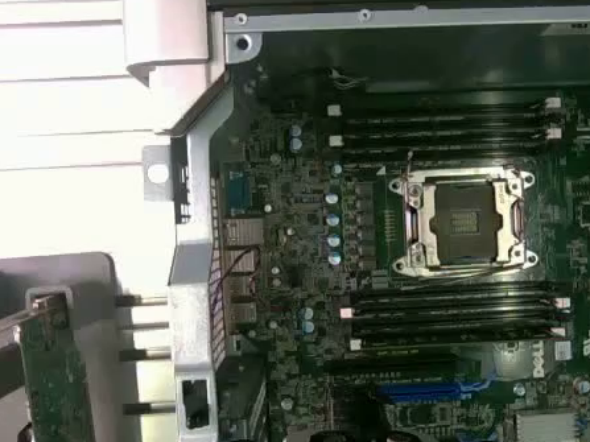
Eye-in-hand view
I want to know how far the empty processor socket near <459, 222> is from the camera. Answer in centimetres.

about 35.3 centimetres

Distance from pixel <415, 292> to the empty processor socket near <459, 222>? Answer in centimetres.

about 5.8 centimetres

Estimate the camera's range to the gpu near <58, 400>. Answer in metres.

about 0.324 metres

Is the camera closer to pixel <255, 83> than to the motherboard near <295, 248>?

yep

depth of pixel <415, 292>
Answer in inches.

about 13.9 inches

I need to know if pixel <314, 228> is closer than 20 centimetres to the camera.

nope

